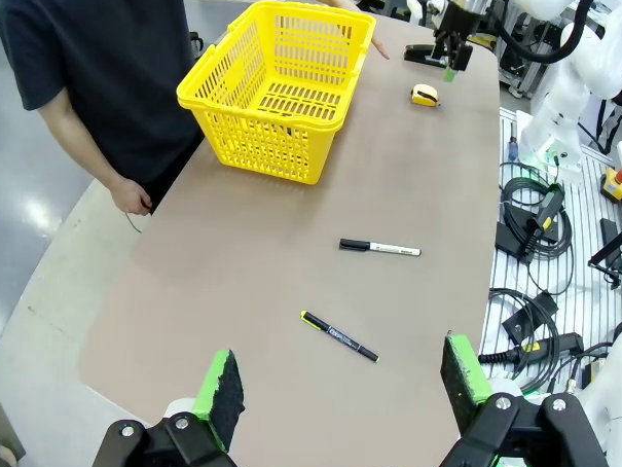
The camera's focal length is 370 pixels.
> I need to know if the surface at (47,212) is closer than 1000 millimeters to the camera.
No
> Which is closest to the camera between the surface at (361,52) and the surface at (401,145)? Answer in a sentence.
Looking at the surface at (361,52) and the surface at (401,145), the camera sits closer to the surface at (361,52).
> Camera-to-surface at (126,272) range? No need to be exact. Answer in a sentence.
The surface at (126,272) lies at roughly 576 millimeters from the camera.
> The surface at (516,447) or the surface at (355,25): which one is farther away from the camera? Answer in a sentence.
Comparing the surface at (355,25) and the surface at (516,447), the more distant object is the surface at (355,25).
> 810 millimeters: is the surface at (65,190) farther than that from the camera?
Yes
